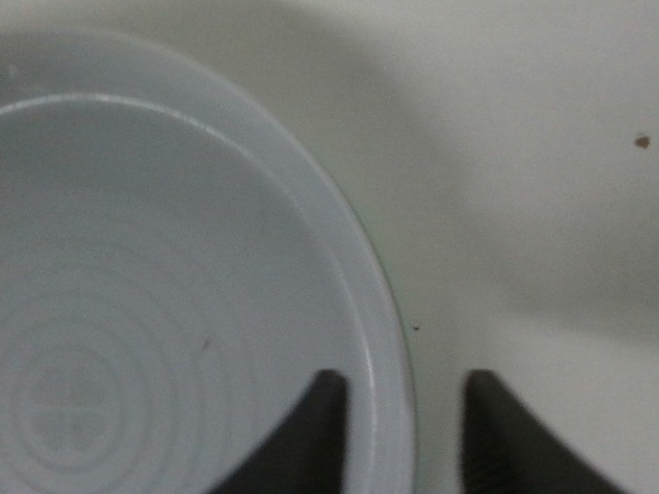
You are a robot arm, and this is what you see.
The camera is separated from the spot at pixel <547, 465> by 8 cm.
Measured from the camera, the grey bowl @ <131, 303> is 19 cm away.
The range from the camera to the spot at pixel <624, 232> is 16 cm.
From the lens, the spot at pixel <9, 355> is about 20 cm away.
By my estimate, the spot at pixel <444, 21> is 17 cm from the camera.
